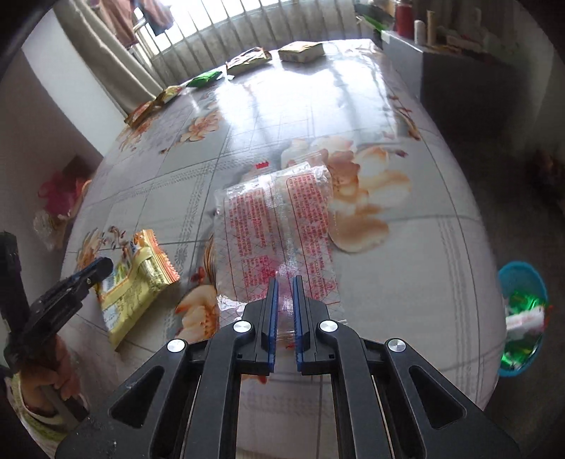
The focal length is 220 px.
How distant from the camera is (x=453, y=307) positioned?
0.08 meters

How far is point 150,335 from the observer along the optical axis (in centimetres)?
11.7

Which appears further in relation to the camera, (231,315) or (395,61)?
(395,61)

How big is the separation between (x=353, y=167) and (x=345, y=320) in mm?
94

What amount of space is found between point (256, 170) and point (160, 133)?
22.2cm

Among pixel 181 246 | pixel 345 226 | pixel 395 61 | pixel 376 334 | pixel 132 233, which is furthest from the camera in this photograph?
pixel 395 61

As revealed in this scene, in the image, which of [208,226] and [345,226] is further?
[208,226]

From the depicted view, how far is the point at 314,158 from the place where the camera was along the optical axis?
0.15 m

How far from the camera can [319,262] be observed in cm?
10.9

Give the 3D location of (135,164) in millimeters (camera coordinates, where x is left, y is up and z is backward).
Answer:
(216, 96, -243)

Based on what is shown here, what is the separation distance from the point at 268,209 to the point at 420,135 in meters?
0.13

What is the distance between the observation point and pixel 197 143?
205mm

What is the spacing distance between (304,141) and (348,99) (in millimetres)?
72

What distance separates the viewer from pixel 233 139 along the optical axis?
0.611ft

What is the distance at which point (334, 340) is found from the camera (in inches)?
2.45

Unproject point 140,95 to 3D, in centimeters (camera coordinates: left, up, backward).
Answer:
(86.4, 79.6, -86.0)

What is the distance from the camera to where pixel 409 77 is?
17.9cm
